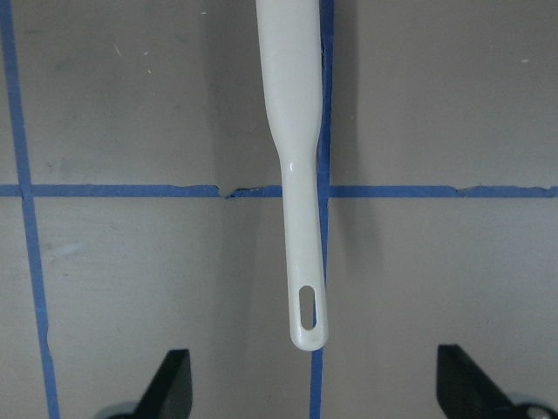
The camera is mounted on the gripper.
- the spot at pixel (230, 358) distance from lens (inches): 14.0
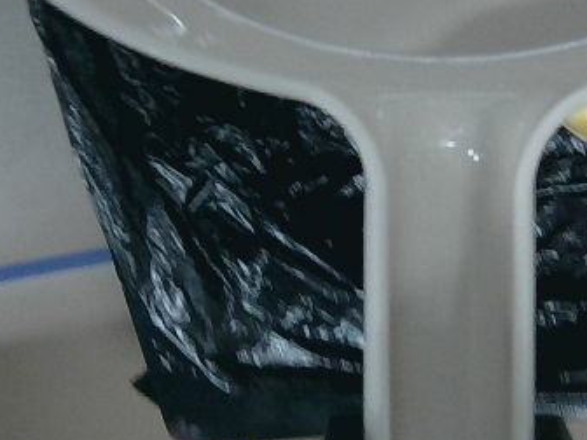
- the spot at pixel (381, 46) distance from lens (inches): 8.2
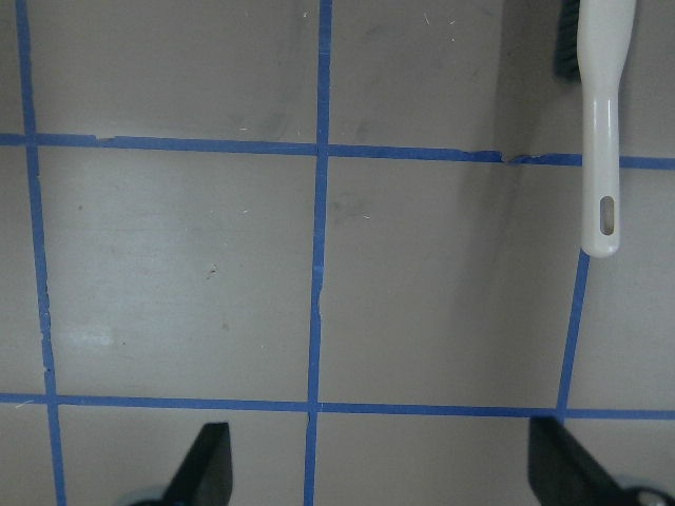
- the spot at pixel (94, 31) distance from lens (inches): 15.4
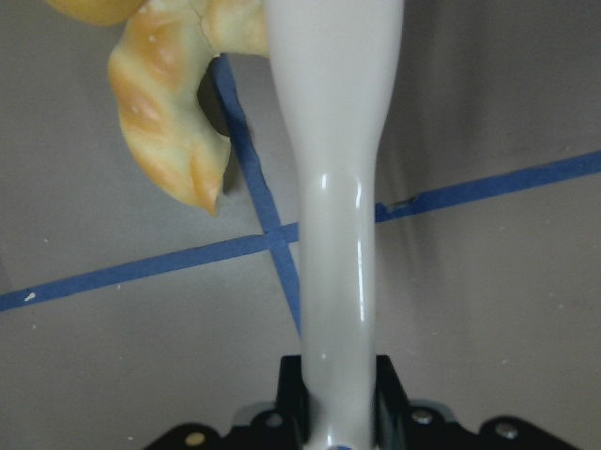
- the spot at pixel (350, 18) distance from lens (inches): 4.5
